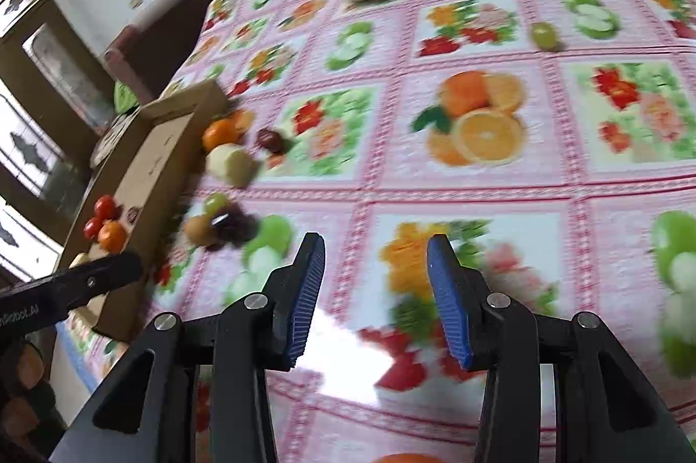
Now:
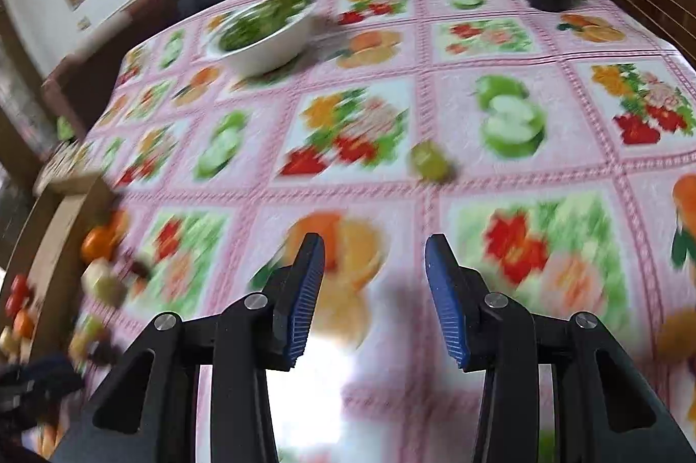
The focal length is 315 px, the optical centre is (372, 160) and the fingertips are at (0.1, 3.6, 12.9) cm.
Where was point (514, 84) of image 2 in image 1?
out of view
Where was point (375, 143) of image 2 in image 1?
[496, 30]
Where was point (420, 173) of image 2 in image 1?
[539, 47]
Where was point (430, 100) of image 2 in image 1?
[531, 5]
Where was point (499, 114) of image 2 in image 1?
[584, 15]
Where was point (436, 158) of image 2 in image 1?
[550, 32]
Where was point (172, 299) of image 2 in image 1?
[322, 158]
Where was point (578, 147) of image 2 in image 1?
[646, 35]
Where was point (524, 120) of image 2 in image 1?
[603, 19]
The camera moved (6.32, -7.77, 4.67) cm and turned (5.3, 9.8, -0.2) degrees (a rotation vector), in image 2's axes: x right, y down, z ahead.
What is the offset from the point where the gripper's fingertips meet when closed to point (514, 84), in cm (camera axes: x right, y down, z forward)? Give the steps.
In image 1: out of view, so can't triangulate
Depth by eye ≈ 22.5 cm
Right of the camera ≈ 11.2 cm
Down from the camera ≈ -6.0 cm
From the fingertips = (right, down, depth) - fingertips = (11.2, -6.0, 22.5) - (0.1, 3.6, 12.9) = (11.1, -9.6, 9.6) cm
Between the fingers? no
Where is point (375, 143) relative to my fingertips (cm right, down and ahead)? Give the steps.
In image 1: (496, 30)
Lens distortion: too large to triangulate
Depth by eye ≈ 22.1 cm
Right of the camera = (x - centre x) · depth / focal length = (375 - 372) · 22.1 / 315 = 0.2 cm
Down from the camera = (y - centre y) · depth / focal length = (143 - 160) · 22.1 / 315 = -1.2 cm
From the fingertips = (right, down, depth) - fingertips = (0.2, -1.2, 22.1) - (0.1, 3.6, 12.9) = (0.1, -4.8, 9.2) cm
Between the fingers? no
